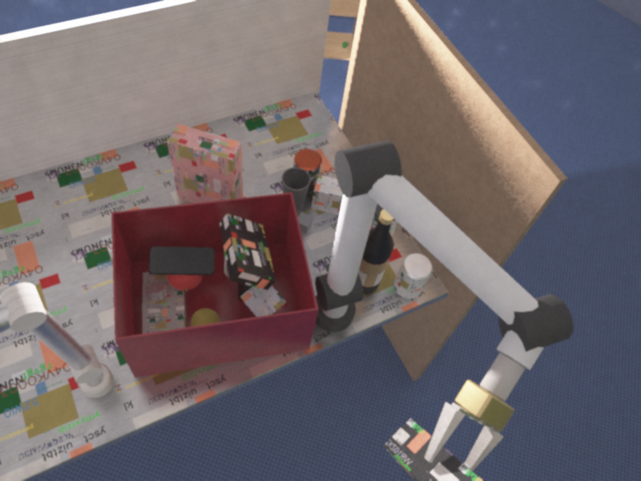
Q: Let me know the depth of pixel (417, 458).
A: That's 3.2 ft.
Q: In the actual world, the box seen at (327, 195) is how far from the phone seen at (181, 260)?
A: 1.4 ft
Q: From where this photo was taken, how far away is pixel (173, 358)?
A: 4.1 ft.
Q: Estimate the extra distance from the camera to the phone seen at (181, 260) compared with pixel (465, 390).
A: Close to 1.2 ft.
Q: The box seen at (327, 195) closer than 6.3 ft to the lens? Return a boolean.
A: True
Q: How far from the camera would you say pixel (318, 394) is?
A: 7.1 ft or so.
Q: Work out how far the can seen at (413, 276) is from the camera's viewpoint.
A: Somewhere near 4.5 ft.
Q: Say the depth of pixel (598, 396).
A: It's roughly 7.5 ft from the lens.
